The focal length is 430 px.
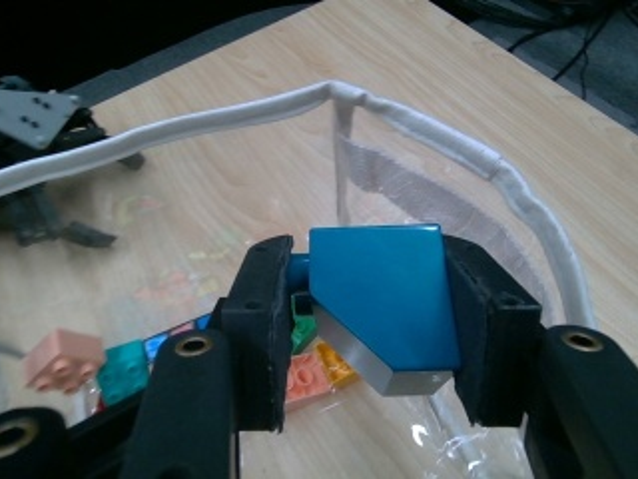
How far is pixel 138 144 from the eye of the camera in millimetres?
180

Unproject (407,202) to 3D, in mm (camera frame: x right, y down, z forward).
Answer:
(44, -18, 214)

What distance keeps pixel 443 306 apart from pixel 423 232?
2.0 centimetres

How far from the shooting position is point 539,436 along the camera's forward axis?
0.227ft

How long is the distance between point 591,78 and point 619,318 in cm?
135.6

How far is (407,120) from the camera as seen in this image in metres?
0.18

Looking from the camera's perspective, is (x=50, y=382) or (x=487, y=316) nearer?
(x=487, y=316)

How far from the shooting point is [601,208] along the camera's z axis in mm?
376

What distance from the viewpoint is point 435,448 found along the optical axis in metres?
0.29

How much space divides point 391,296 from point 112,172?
0.44m

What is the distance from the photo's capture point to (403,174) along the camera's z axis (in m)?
0.20

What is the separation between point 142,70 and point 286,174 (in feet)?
4.78

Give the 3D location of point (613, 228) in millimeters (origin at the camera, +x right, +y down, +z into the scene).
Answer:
(252, -9, 365)

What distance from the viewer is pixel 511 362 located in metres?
0.07

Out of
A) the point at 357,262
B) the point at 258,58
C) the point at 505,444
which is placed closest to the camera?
the point at 357,262

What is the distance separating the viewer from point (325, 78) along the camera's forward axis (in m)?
0.50

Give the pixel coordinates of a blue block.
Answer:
(385, 294)

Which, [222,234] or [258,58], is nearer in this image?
[222,234]
